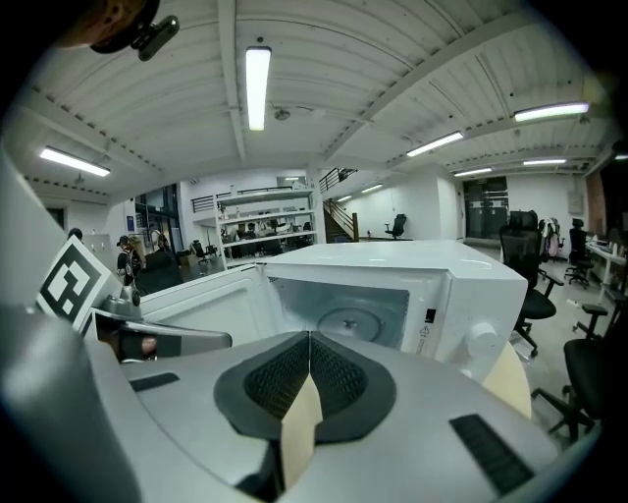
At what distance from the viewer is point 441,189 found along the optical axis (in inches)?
131.14

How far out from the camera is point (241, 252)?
3.215 metres

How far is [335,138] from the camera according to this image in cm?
259.9

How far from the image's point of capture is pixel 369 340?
32.3 centimetres

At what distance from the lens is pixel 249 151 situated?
2642 mm

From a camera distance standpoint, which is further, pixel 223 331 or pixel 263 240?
pixel 263 240

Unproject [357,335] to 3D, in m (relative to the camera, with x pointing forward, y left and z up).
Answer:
(0.348, -0.121, -0.200)

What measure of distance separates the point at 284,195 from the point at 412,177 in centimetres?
418.4

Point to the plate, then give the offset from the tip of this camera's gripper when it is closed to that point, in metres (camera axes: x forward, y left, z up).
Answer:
(350, 321), offset (0.302, -0.125, -0.135)

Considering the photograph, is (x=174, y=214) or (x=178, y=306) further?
(x=174, y=214)

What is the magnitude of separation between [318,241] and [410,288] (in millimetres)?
3306

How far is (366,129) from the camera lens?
2.219m

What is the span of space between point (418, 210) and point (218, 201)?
550.6cm

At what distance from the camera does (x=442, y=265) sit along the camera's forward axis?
15.0cm

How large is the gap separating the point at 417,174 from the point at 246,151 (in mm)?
4860

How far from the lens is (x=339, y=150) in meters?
2.848

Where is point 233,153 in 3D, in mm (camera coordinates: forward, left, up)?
(2536, 1626, 2185)

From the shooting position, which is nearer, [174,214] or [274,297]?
[274,297]
